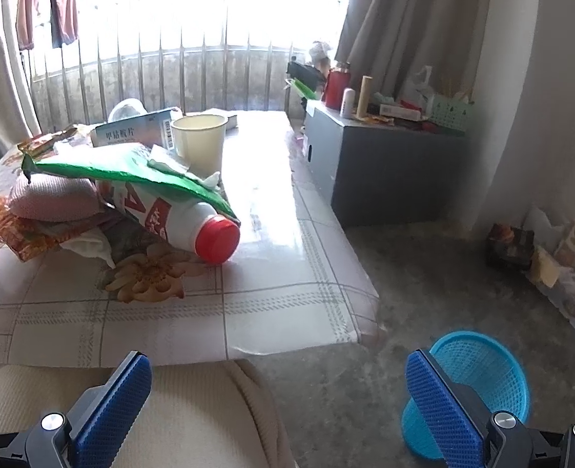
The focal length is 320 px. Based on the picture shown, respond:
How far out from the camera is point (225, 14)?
1692 millimetres

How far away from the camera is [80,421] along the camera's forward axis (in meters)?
0.06

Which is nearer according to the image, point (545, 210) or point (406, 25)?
point (406, 25)

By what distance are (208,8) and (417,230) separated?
6.103 ft

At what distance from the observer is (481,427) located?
5.9 cm

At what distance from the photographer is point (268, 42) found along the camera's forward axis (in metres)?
1.88

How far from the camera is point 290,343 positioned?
0.21 m

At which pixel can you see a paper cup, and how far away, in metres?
(198,139), 0.346 metres

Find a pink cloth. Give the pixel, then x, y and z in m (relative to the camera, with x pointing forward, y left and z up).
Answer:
[52,196], at (0.246, 0.231, 0.044)

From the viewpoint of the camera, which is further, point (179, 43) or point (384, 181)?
point (179, 43)

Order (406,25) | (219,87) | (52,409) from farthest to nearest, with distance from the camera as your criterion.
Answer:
(219,87) → (406,25) → (52,409)

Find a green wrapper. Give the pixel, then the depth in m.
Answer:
[139, 175], 0.221 m

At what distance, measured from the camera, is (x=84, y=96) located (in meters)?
1.76

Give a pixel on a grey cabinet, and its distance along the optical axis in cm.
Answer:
(385, 178), 108.5 cm

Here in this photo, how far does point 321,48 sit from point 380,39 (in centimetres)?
50.4

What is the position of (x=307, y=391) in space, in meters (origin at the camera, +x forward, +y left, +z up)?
(0.636, -0.045, -0.349)

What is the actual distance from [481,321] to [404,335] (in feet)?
1.00

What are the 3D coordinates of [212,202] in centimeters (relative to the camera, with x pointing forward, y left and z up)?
(28.8, 6.9, 3.0)

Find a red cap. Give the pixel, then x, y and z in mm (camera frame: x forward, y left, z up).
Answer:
(218, 241), at (251, 56, -6)

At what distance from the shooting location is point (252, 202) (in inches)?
14.09

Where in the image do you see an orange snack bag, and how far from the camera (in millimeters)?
[16, 229], 218 millimeters

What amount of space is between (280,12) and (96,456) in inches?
90.96

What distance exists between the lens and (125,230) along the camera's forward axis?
0.31 meters
